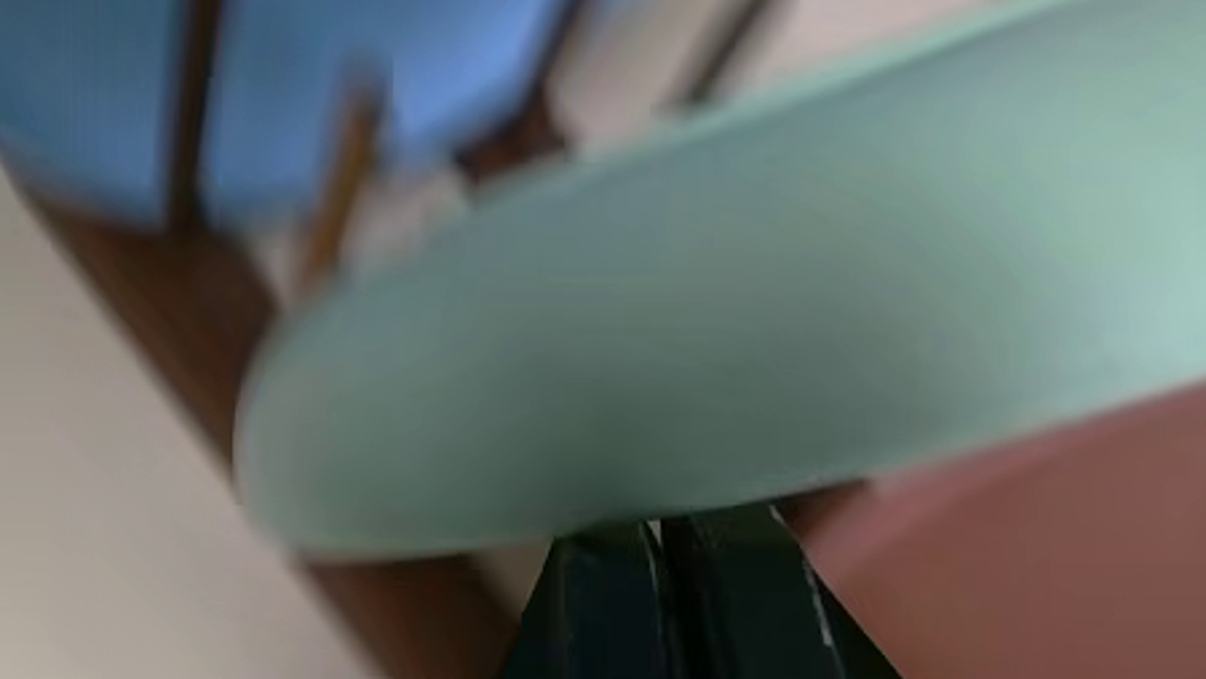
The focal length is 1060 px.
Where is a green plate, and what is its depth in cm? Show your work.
Position in the image: (1127, 188)
Opposite edges: (797, 88), (913, 460)
Apparent size = sqrt((913 - 797)^2 + (460 - 88)^2) = 390 px
Actual size ≈ 2.6 cm
Depth = focal length * actual size / apparent size = 1060 * 2.6 / 390 = 7.1 cm
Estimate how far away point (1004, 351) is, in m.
0.067
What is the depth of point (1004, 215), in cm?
6.5
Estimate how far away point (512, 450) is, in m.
0.080
